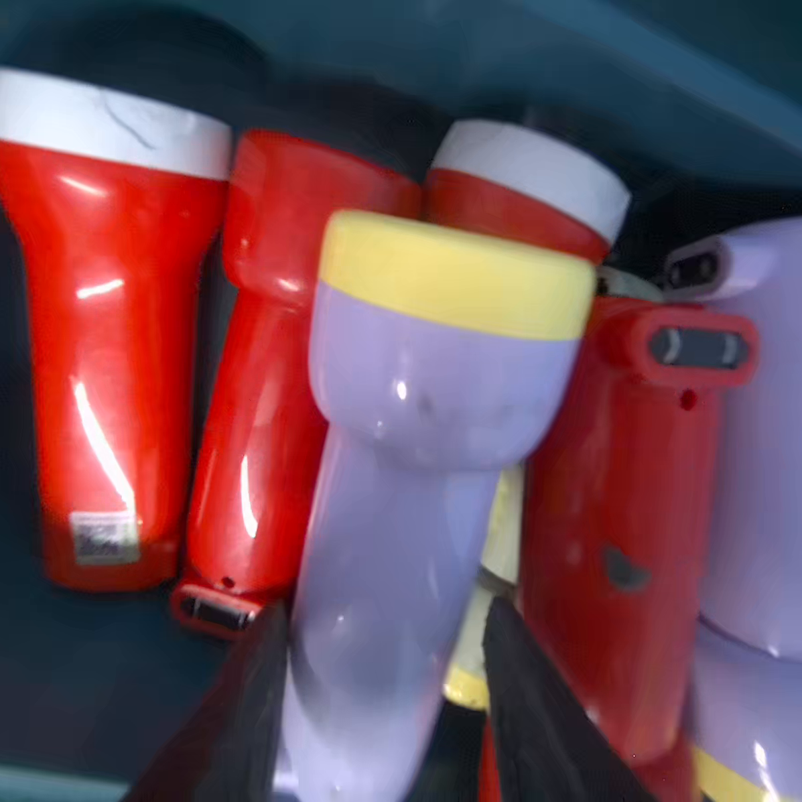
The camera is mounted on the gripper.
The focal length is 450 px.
- wrist-cam fingertip alignment to the lilac flashlight seen at (425, 415): 0.8 cm to the right, 5.1 cm up
